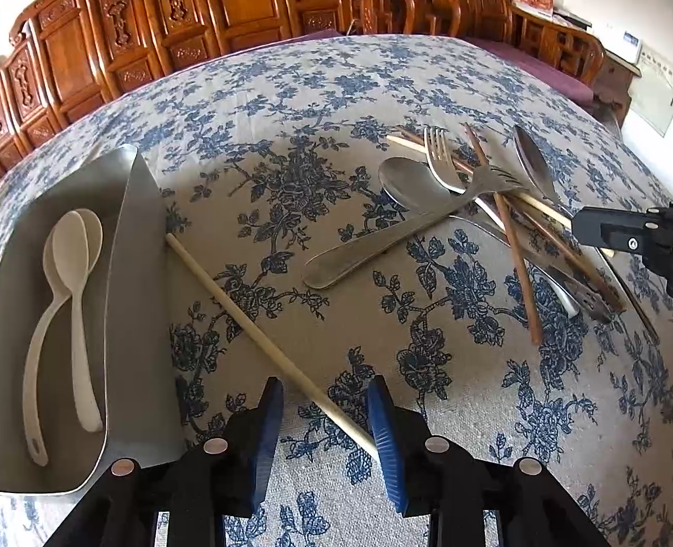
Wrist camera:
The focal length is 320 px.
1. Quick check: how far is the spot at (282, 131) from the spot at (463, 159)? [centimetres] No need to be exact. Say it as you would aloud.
Fifteen centimetres.
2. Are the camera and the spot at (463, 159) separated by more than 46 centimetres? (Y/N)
N.
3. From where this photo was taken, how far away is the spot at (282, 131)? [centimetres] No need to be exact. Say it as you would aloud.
Twenty-five centimetres.
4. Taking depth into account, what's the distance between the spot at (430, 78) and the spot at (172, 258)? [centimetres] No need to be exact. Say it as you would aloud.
Thirty-six centimetres.
